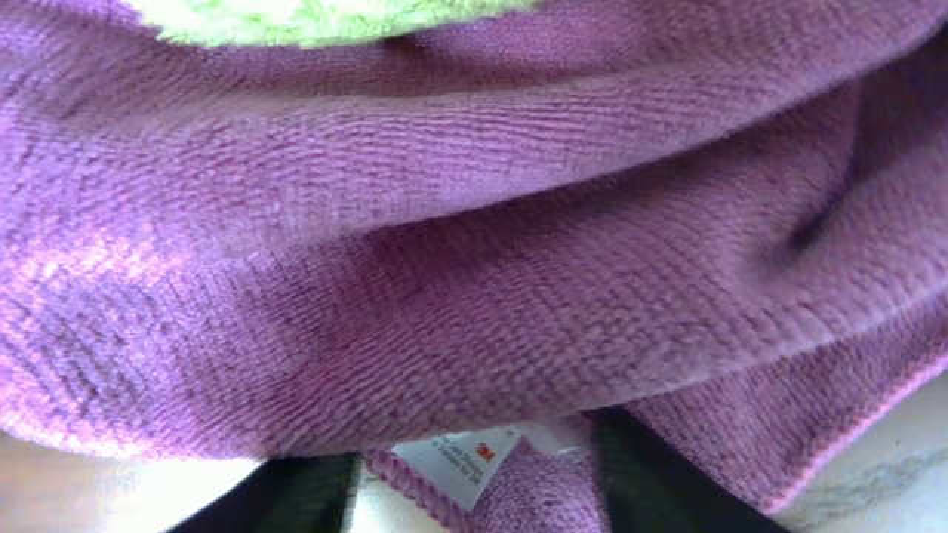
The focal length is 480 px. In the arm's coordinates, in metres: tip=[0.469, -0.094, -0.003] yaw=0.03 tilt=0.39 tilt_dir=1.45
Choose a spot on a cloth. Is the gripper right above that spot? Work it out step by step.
Cloth: at (584, 205)
Spot straight below the gripper: (467, 430)
Offset right in the image ≈ 0.018 m
Offset up in the image ≈ 0.045 m
Image right, in the arm's axes = (cos(yaw), sin(yaw)) = (cos(0.03), sin(0.03)) = (1.000, 0.030)
Image up, in the arm's axes = (-sin(yaw), cos(yaw)) = (-0.030, 1.000)
Move = offset right × image right + offset up × image up = 0.018 × (1.000, 0.030) + 0.045 × (-0.030, 1.000) = (0.017, 0.046) m
Goal = tip + move = (0.469, -0.094) + (0.017, 0.046) = (0.486, -0.048) m
Distance to move = √(0.017² + 0.046²) = 0.049 m
Lined up (within 0.02 m)? 0.049 ≥ 0.02, so no
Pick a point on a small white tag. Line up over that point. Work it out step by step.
Small white tag: at (455, 459)
Spot straight below the gripper: (467, 430)
Offset right in the image ≈ -0.002 m
Offset up in the image ≈ -0.006 m
Image right, in the arm's axes = (cos(yaw), sin(yaw)) = (cos(0.03), sin(0.03)) = (1.000, 0.030)
Image up, in the arm's axes = (-sin(yaw), cos(yaw)) = (-0.030, 1.000)
Move = offset right × image right + offset up × image up = -0.002 × (1.000, 0.030) + (-0.006) × (-0.030, 1.000) = (-0.002, -0.006) m
Goal = tip + move = (0.469, -0.094) + (-0.002, -0.006) = (0.467, -0.100) m
Distance to move = √((-0.002)² + (-0.006)²) = 0.006 m
Lined up before the move (within 0.02 m)? 0.006 < 0.02, so yes
